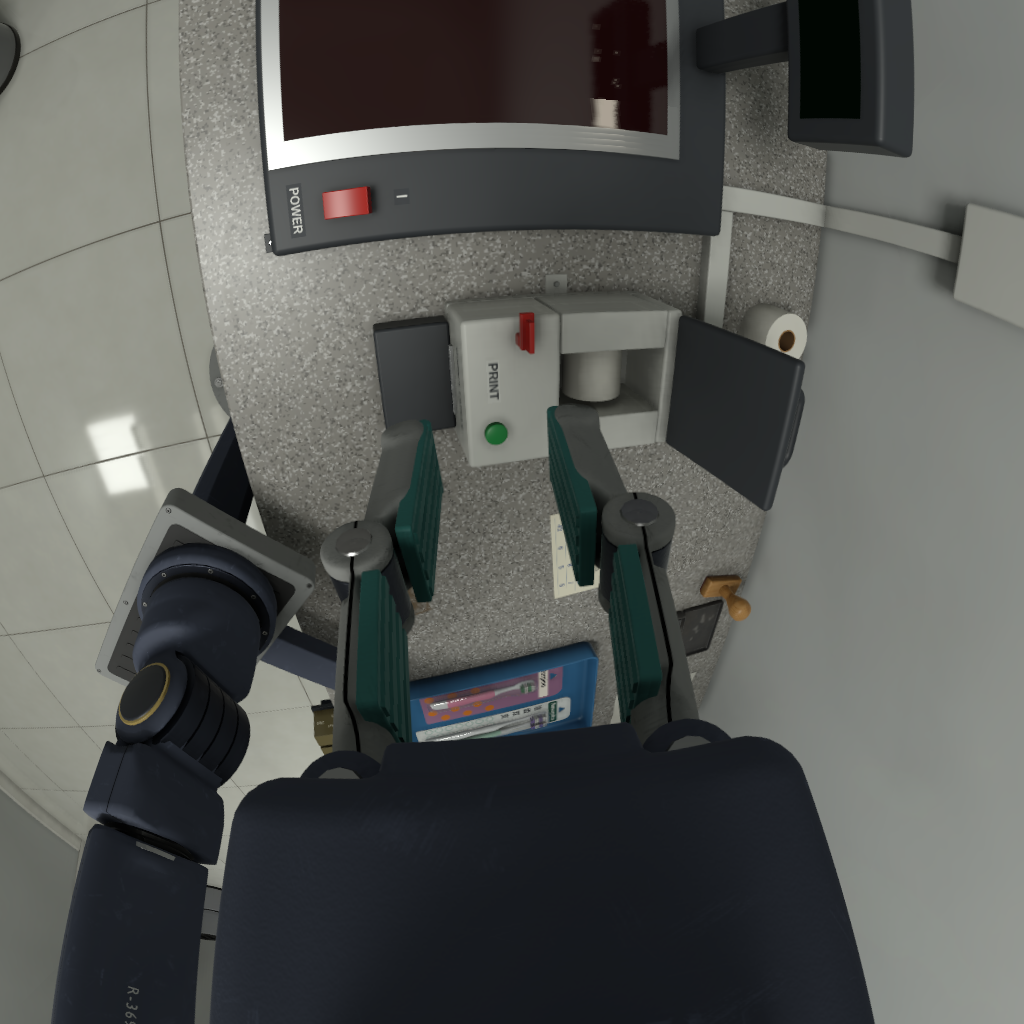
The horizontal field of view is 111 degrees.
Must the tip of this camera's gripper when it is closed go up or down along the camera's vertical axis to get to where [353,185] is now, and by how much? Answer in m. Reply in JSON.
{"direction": "up", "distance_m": 0.220}

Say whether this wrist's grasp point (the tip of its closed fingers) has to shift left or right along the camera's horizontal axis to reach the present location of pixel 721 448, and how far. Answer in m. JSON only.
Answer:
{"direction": "right", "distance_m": 0.165}

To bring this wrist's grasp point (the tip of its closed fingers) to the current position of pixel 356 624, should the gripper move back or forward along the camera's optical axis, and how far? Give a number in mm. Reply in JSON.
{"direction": "back", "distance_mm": 48}

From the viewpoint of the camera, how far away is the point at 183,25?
0.227 metres

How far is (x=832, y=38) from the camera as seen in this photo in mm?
173

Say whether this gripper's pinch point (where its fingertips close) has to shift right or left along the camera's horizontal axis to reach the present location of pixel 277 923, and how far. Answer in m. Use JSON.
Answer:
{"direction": "left", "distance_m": 0.020}

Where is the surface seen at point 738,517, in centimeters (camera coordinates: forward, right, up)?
(66.1, 30.1, -0.7)

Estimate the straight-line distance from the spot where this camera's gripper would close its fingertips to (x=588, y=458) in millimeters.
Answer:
28

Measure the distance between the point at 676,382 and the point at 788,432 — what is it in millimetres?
116

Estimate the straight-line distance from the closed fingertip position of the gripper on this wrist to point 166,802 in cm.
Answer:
29.9

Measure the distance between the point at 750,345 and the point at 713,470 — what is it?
108mm

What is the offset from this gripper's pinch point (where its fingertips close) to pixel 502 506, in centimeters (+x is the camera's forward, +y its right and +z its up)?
(41.7, -0.5, -0.2)

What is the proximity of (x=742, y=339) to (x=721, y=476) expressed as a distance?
110mm

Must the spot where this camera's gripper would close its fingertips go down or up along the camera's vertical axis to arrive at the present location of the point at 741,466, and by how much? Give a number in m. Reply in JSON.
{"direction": "up", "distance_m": 0.026}

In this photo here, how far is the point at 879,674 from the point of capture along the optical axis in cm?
48.9

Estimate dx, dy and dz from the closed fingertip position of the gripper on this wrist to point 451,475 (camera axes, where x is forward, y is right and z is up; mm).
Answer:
(381, -55, 28)

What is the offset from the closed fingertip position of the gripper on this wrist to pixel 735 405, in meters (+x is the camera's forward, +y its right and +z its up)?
(0.221, 0.167, 0.069)

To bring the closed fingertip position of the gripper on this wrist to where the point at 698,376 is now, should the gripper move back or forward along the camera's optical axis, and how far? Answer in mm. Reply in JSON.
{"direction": "forward", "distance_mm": 249}

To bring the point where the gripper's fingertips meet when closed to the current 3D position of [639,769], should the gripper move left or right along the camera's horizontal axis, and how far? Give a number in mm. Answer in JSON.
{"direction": "right", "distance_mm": 19}

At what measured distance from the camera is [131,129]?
793 mm
